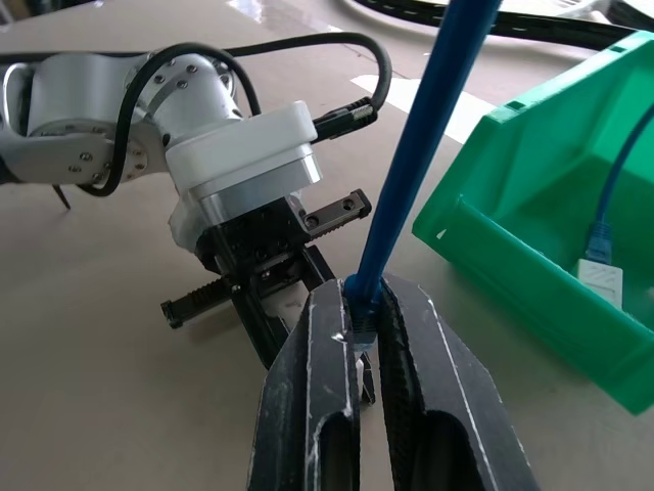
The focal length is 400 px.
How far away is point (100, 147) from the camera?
0.681 ft

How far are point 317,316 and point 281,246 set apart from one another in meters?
0.108

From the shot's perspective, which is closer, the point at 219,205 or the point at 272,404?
the point at 272,404

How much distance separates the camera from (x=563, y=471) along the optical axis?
16.1 cm

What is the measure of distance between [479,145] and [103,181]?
19.8 centimetres

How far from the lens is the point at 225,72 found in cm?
21.3

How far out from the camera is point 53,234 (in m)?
0.263

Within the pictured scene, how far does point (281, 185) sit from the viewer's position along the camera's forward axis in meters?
0.165

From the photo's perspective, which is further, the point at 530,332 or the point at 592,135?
the point at 592,135

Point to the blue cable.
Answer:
(420,153)

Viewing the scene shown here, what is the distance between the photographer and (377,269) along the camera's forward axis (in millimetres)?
82

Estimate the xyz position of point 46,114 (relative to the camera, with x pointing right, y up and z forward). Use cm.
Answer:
(-13.7, 6.6, 19.8)

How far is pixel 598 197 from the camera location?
254 millimetres

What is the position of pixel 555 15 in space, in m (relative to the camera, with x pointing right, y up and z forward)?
(0.225, 0.222, 0.385)

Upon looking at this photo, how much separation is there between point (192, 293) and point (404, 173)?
0.485 feet

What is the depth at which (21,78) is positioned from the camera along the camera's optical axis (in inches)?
8.23

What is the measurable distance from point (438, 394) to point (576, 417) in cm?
15.6

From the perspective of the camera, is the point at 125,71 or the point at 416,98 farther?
the point at 125,71
